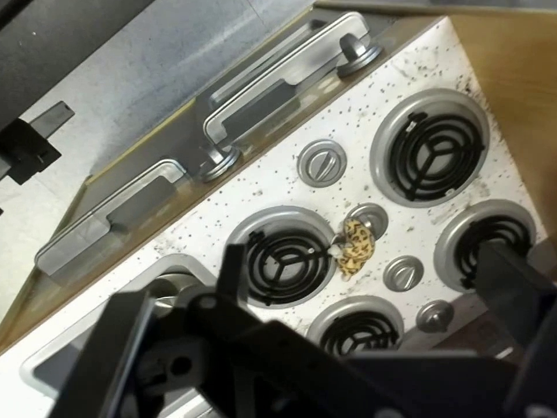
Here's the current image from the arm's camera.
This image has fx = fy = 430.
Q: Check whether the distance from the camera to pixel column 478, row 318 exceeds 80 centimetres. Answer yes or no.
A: No
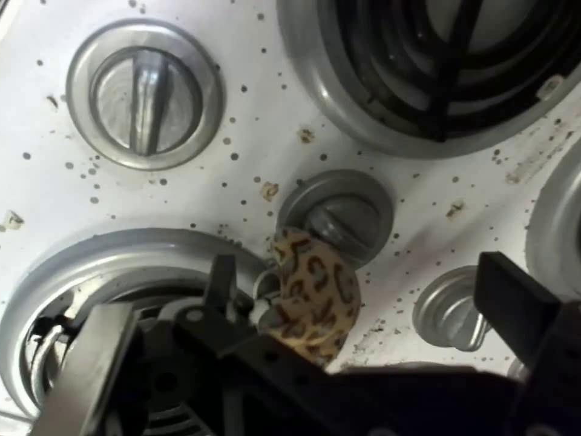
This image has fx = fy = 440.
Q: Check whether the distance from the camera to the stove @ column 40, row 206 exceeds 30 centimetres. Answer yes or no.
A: No
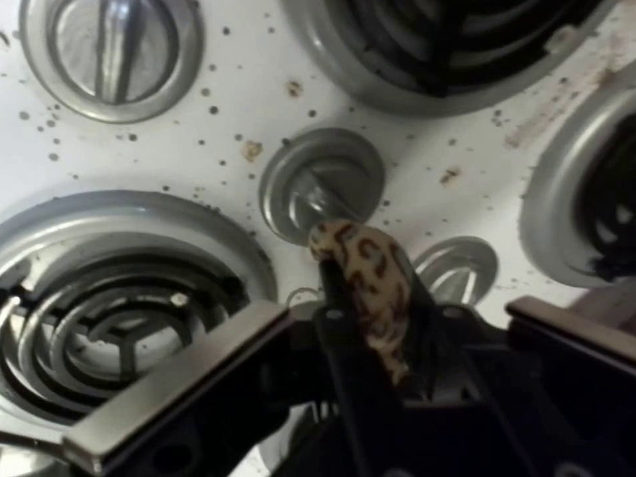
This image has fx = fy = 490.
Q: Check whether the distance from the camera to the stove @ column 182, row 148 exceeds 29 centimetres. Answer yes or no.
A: No
